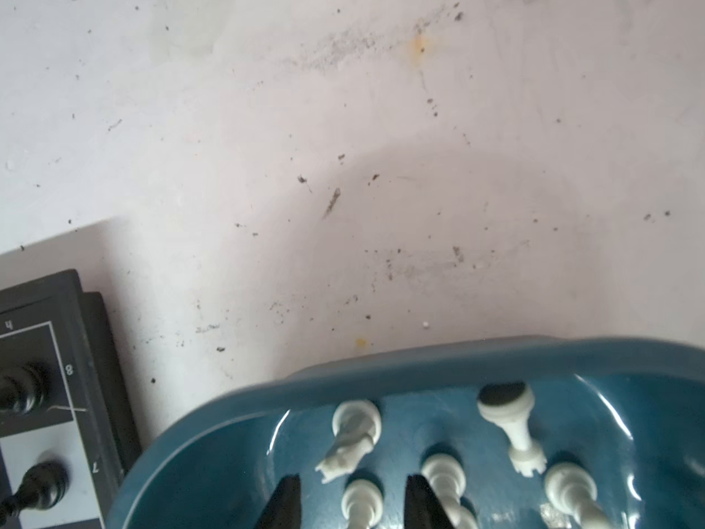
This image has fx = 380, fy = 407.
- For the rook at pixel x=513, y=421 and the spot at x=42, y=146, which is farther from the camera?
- The spot at x=42, y=146 is further away.
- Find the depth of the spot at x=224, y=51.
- 14.7 centimetres from the camera.
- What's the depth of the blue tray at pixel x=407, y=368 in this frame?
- That's 7.3 centimetres.
